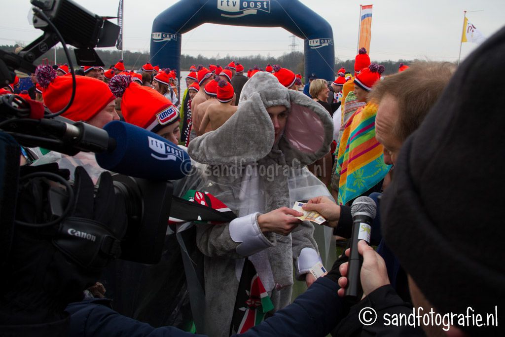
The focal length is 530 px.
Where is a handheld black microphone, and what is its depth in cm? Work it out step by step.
Pixel: (359, 233)
Edges: (351, 299), (365, 196)
Size in pixels = √((365 - 351)² + (299 - 196)²) = 104 px
Real size ≈ 26.4 cm
Depth = focal length · real size / size in pixels = 530 · 26.4 / 104 = 134.5 cm
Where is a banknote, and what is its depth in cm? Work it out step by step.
Pixel: (308, 214)
Edges: (294, 205), (324, 222)
Size in pixels = √((324 - 294)² + (222 - 205)²) = 34 px
Real size ≈ 11.1 cm
Depth = focal length · real size / size in pixels = 530 · 11.1 / 34 = 173.0 cm
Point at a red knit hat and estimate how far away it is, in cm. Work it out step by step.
Pixel: (82, 98)
Edges: (37, 81), (106, 104)
Size in pixels = √((106 - 37)² + (104 - 81)²) = 73 px
Real size ≈ 26.2 cm
Depth = focal length · real size / size in pixels = 530 · 26.2 / 73 = 190.2 cm
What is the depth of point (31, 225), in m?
0.989
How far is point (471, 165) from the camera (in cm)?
77.6
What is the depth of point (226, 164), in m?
1.823
